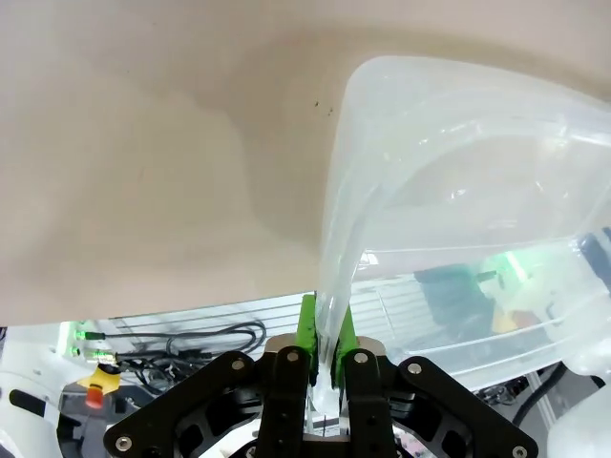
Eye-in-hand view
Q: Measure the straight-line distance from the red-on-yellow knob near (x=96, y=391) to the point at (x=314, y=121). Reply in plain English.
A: roughly 28.2 in
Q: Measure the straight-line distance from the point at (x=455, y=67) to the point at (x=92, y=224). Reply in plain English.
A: roughly 9.2 in
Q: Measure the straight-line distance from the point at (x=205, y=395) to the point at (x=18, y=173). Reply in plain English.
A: roughly 6.9 in
